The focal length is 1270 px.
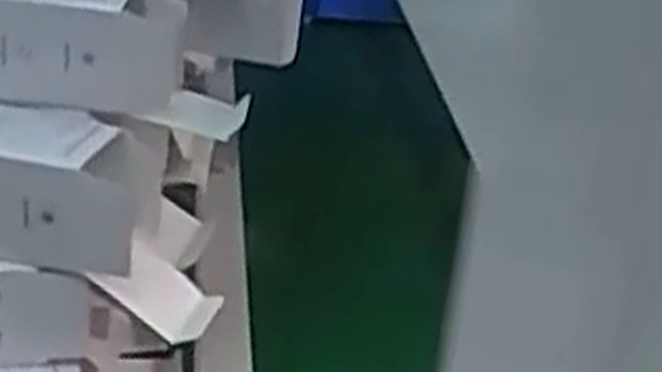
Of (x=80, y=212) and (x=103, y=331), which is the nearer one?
(x=80, y=212)

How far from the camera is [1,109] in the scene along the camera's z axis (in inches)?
30.69

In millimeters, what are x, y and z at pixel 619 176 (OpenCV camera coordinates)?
(95, -3, 417)

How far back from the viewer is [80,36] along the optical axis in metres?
0.748

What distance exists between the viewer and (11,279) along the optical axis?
738mm

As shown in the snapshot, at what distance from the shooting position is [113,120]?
0.768 meters

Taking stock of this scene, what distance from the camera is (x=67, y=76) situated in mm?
764

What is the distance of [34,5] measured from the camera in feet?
2.403

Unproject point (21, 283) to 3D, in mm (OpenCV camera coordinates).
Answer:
(-181, 57, 741)

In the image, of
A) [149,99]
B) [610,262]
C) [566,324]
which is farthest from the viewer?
[149,99]

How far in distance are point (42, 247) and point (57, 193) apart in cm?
4.0

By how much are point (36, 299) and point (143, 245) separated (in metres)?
0.076

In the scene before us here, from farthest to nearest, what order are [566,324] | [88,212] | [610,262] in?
[88,212] > [566,324] > [610,262]

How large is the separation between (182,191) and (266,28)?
0.136m

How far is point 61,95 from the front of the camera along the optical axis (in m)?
0.767

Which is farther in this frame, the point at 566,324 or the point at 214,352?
the point at 214,352

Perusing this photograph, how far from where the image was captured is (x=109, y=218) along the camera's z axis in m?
0.714

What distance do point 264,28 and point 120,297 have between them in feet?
0.868

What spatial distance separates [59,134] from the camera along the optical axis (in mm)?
784

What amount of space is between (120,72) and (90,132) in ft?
0.142

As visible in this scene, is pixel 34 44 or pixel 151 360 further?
pixel 151 360

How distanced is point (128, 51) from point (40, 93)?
2.41 inches

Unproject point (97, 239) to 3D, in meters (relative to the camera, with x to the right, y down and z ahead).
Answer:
(-0.133, 0.030, 0.721)
